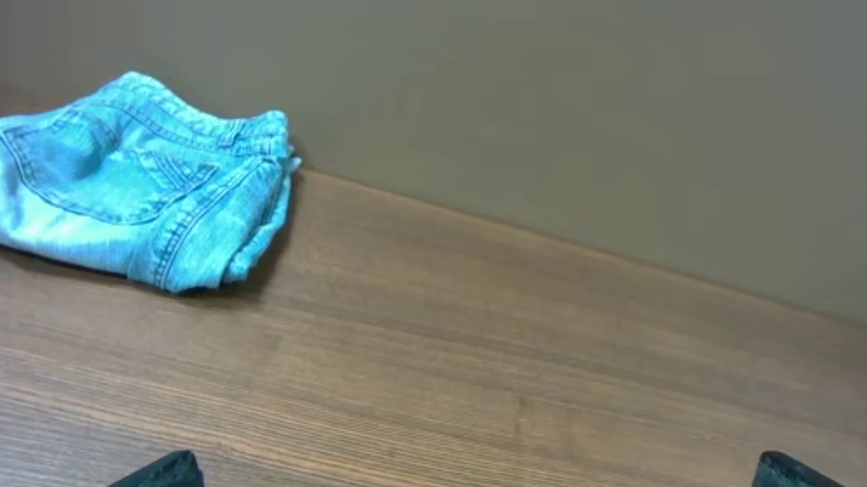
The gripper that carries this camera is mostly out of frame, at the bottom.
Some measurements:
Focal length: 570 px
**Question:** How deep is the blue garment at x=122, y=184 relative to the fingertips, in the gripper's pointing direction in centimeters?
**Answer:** 33.9 cm ahead.

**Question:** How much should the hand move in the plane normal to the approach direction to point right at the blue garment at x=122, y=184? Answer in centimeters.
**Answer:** It's 27.0 cm to the left and 4.8 cm down in the gripper's frame.

